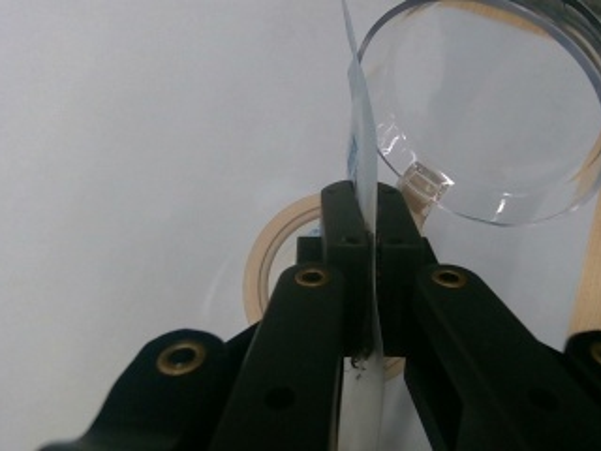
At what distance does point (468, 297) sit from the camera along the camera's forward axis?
71 millimetres

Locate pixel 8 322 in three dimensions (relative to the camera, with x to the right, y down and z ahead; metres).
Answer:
(-0.176, 0.059, 0.259)

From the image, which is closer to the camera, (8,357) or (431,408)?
(431,408)

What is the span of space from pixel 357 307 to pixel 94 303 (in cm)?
22.3

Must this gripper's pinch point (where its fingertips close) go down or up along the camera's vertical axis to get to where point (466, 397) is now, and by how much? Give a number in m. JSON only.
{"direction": "down", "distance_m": 0.022}

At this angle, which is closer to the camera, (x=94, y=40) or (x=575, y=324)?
(x=575, y=324)

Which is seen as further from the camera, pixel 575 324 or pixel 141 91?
pixel 141 91

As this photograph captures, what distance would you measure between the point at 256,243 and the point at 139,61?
0.678 feet

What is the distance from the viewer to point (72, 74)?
30.1 cm

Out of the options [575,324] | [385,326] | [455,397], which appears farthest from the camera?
[575,324]

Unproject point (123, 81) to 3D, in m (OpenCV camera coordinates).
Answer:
(-0.125, -0.102, 0.297)

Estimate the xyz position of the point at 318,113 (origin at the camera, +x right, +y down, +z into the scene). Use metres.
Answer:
(0.013, -0.078, 0.284)

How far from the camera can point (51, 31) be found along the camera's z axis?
31.1 cm

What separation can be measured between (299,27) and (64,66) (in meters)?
0.171

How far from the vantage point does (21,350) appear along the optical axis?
25.4cm

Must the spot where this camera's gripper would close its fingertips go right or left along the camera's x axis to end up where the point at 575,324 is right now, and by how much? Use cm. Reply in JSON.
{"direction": "right", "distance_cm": 16.0}

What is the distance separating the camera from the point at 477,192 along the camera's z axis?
14.1 centimetres

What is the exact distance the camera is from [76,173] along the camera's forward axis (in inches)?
11.08

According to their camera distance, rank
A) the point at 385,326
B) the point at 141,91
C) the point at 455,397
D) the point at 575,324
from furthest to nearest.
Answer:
the point at 141,91 > the point at 575,324 > the point at 385,326 > the point at 455,397

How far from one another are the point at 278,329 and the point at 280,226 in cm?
10.4

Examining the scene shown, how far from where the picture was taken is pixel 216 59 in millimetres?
298

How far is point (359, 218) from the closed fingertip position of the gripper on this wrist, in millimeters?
12

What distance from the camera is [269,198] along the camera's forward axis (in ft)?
0.888

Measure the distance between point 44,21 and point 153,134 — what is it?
12.8cm

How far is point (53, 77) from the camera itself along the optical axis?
0.986 feet

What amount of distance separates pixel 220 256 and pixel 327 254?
0.183 m

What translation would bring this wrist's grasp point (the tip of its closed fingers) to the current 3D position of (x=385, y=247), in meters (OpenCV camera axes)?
(0.001, 0.003, -0.022)
